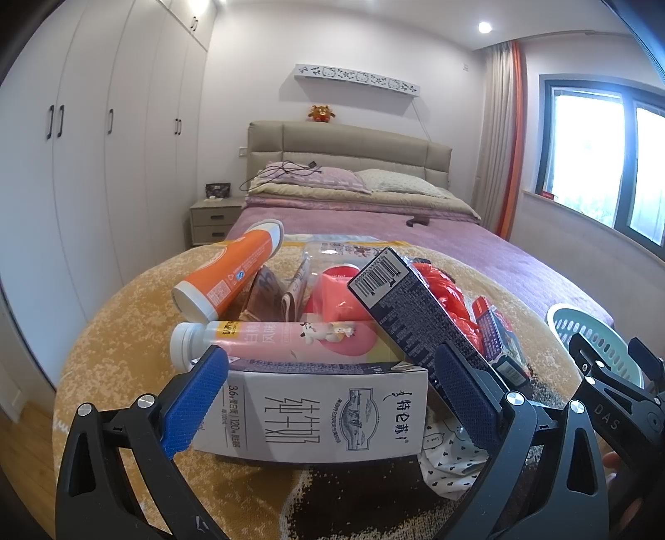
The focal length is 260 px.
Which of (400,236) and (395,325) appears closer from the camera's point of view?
(395,325)

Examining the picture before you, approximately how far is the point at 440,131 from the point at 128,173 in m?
2.63

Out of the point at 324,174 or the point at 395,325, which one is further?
the point at 324,174

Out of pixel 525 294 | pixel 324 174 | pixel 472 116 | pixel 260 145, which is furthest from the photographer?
pixel 472 116

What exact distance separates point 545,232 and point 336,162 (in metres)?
1.88

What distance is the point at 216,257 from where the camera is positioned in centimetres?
22.8

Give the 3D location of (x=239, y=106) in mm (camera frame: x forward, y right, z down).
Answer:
(1782, -837, -1485)

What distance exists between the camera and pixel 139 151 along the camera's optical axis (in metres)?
0.98

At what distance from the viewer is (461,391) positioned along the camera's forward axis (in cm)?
8.0

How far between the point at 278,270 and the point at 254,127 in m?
1.95

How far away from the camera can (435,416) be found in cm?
14.8

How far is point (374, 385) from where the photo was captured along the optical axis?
0.414 feet

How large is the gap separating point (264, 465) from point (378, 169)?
2.18 meters

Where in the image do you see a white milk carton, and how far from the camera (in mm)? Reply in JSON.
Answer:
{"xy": [320, 411], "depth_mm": 120}

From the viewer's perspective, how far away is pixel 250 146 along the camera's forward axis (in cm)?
183.6

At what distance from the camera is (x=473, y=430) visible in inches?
2.60

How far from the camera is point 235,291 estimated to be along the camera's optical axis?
8.76 inches

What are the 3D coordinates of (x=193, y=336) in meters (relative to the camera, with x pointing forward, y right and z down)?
(0.162, -0.102, 0.044)
